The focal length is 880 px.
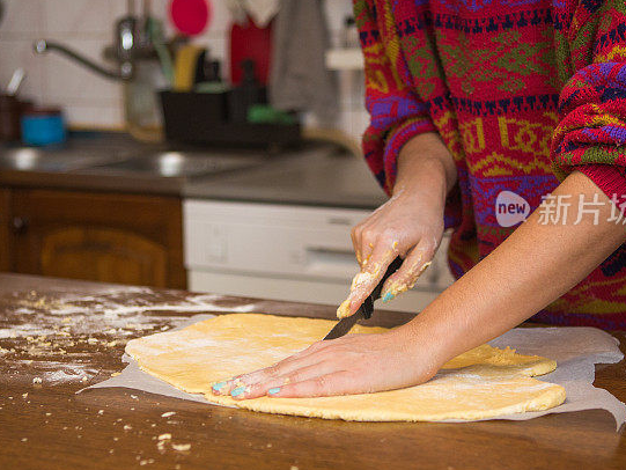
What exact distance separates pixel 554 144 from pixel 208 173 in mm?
1233

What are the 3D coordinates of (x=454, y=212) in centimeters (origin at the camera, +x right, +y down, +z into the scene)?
(19, -3, 121)

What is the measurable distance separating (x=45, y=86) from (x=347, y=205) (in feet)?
4.52

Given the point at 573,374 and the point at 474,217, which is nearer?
the point at 573,374

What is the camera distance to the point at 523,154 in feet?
3.42

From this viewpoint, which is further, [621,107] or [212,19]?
[212,19]

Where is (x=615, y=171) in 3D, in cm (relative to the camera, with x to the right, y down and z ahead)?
(26, -6, 78)

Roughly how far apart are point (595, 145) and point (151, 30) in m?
1.91

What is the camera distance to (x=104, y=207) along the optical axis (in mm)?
2020

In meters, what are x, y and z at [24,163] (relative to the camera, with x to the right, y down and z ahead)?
(-0.83, -0.20, 2.52)

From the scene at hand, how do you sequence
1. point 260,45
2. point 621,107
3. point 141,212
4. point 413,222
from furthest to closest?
1. point 260,45
2. point 141,212
3. point 413,222
4. point 621,107

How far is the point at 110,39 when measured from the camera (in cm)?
261

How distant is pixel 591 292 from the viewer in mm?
1059

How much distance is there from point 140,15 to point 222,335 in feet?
5.72

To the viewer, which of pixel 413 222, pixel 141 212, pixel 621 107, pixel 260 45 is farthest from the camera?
pixel 260 45

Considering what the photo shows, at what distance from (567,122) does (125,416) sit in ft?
1.55

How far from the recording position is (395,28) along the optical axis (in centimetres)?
116

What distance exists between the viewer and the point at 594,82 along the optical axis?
0.78 meters

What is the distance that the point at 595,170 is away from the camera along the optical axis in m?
0.78

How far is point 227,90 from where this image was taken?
2.36 m

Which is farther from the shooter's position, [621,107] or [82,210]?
[82,210]

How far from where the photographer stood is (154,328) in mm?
1040

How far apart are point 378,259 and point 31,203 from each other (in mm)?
1363
